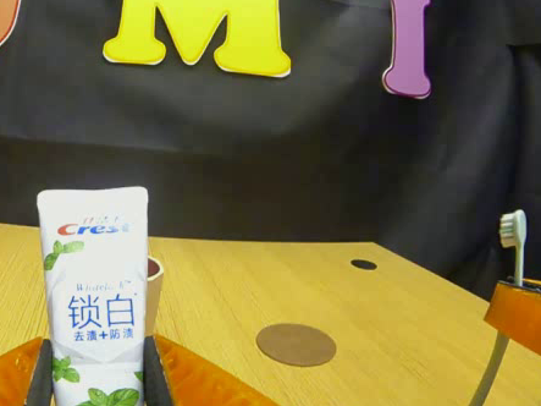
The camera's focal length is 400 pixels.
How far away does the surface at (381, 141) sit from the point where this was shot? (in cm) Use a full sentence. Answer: By my estimate, the surface at (381, 141) is 81 cm from the camera.
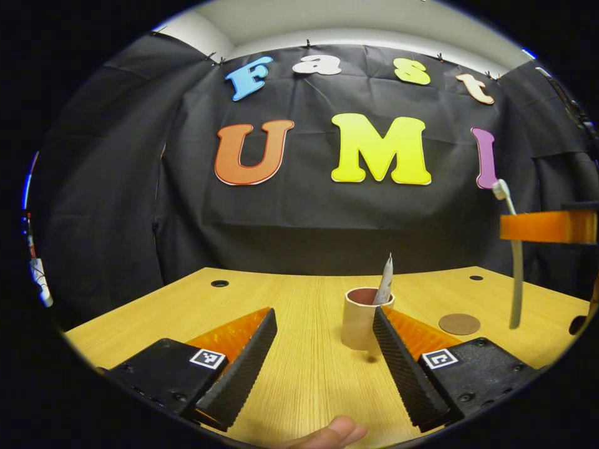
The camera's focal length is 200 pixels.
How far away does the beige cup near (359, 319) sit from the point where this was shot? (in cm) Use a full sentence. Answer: By my estimate, the beige cup near (359, 319) is 23 cm from the camera.
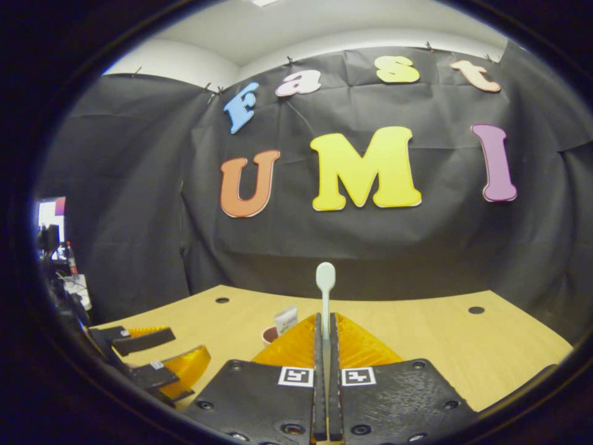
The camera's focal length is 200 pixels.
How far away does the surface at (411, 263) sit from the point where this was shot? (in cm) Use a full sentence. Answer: By my estimate, the surface at (411, 263) is 54 cm from the camera.
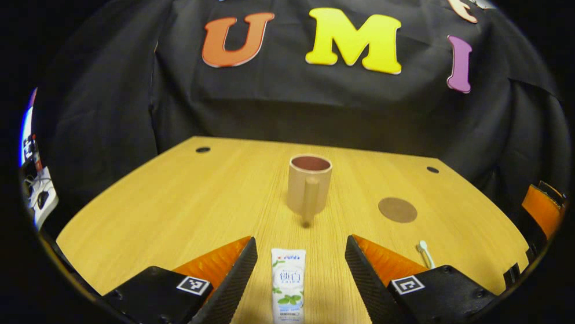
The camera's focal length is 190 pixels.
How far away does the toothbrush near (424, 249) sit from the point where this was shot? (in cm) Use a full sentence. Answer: By my estimate, the toothbrush near (424, 249) is 20 cm from the camera.
